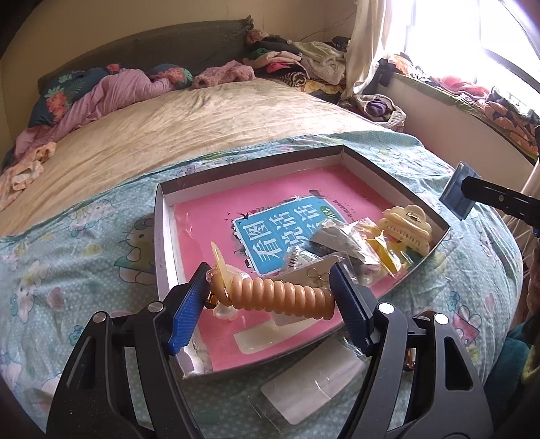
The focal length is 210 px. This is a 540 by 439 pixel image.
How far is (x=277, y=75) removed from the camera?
1.319 metres

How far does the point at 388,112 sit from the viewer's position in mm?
1223

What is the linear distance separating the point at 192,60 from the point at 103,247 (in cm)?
182.2

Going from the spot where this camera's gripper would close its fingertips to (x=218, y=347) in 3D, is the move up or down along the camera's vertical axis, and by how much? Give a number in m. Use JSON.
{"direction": "down", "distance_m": 0.069}

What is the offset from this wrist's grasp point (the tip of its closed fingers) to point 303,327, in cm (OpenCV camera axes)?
(2.8, 5.6, 2.0)

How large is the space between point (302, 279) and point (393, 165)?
358mm

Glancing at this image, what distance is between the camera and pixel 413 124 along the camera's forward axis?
130.9 centimetres

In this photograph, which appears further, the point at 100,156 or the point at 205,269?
the point at 100,156

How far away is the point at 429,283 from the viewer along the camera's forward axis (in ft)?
0.577

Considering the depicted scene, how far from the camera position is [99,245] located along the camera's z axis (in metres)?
0.196

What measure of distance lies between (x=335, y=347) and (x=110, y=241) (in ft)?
0.877

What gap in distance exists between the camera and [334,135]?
452mm

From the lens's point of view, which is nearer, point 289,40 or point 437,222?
point 437,222

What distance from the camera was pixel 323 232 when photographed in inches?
7.80

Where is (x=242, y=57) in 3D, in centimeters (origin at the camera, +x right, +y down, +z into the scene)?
(-25.1, -145.8, 150.2)

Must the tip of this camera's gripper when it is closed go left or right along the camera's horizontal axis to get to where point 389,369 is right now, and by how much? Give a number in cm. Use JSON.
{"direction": "right", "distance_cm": 3.5}

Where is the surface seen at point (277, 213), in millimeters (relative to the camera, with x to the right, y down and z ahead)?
(9, -3, 249)

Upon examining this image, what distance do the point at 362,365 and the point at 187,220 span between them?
0.236 m

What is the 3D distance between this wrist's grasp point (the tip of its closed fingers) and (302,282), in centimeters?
3.2

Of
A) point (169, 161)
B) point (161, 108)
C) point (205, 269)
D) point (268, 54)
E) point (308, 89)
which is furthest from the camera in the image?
point (308, 89)

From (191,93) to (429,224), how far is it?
3.806 feet

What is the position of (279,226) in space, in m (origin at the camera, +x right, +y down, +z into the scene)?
(0.011, 0.012, 0.233)

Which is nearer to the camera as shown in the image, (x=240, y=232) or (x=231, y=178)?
(x=240, y=232)

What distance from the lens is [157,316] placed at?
64 millimetres

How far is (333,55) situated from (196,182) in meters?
1.721

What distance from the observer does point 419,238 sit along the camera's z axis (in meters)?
0.190

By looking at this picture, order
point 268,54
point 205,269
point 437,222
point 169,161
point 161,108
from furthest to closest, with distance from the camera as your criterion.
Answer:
1. point 268,54
2. point 161,108
3. point 169,161
4. point 437,222
5. point 205,269
